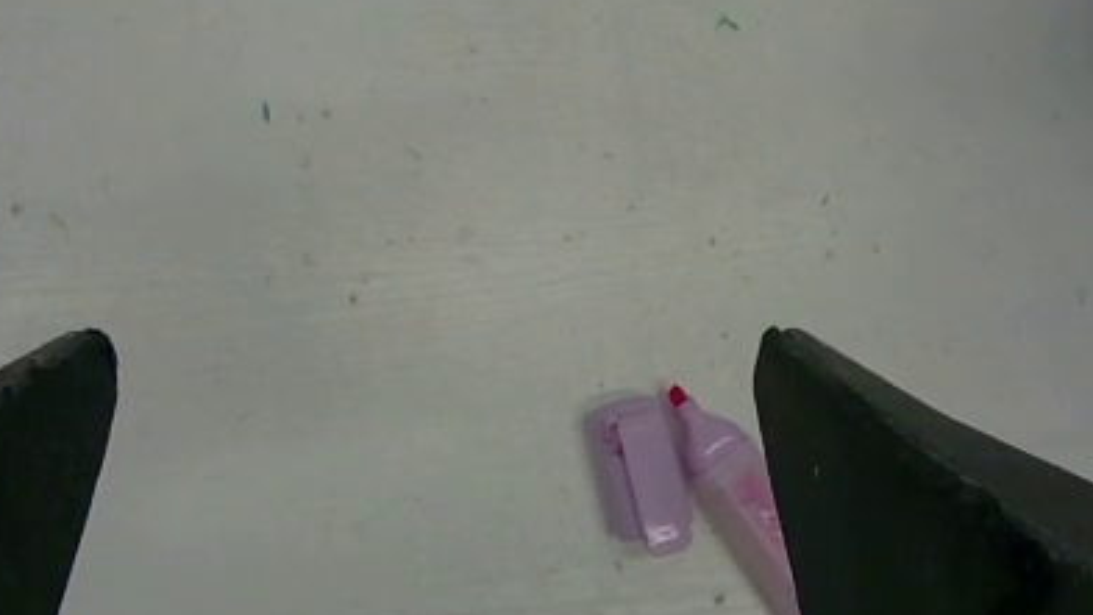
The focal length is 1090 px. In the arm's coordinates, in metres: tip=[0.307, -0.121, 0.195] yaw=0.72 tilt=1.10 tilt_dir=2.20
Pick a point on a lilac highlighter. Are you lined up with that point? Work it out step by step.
Lilac highlighter: at (730, 477)
Where the gripper would land if it went straight down: (368, 404)
Offset right in the picture ~ 0.108 m
Offset up in the picture ~ -0.021 m
Picture right, in the arm's axes = (cos(yaw), sin(yaw)) = (cos(0.72), sin(0.72)) = (0.752, 0.659)
Picture up, in the arm's axes = (-sin(yaw), cos(yaw)) = (-0.659, 0.752)
Move = offset right * picture right + offset up * picture up = 0.108 * (0.752, 0.659) + (-0.021) * (-0.659, 0.752) = (0.095, 0.055) m
Target = tip + move = (0.307, -0.121) + (0.095, 0.055) = (0.402, -0.066) m
Distance to move = sqrt(0.095**2 + 0.055**2) = 0.110 m
Lined up (within 0.02 m)? 0.110 >= 0.02, so no
